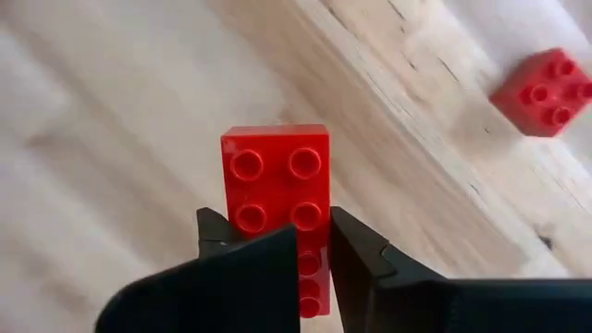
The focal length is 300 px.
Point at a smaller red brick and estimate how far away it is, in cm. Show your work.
Position in the image: (543, 91)
Endpoints: (518, 66), (571, 119)
Size in the image = sqrt((571 - 518)**2 + (119 - 66)**2) = 75 px
True size ~ 3.8 cm
Depth = focal length * true size / size in the image = 300 * 3.8 / 75 = 15.2 cm
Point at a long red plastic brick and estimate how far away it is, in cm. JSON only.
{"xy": [280, 203], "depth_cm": 9.5}
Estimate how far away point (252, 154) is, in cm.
9.0
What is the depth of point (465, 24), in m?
0.160
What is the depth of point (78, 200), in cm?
17.2
